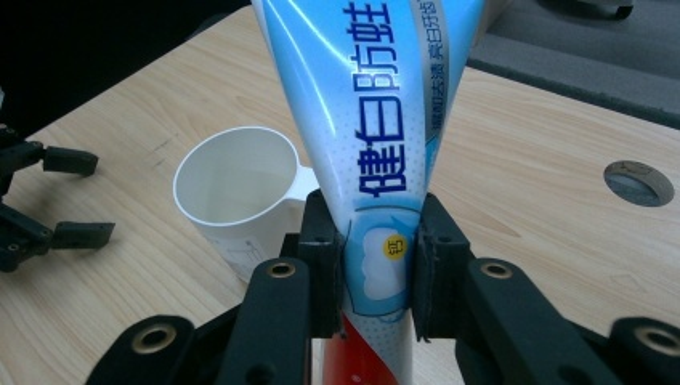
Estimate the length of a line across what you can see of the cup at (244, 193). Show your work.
True size ≈ 7.1 cm
Edges: (200, 233), (295, 149)
Size in the image = √((295 - 200)² + (233 - 149)²) = 127 px
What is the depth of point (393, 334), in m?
0.089
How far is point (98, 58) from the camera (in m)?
1.239
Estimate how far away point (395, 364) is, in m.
0.091
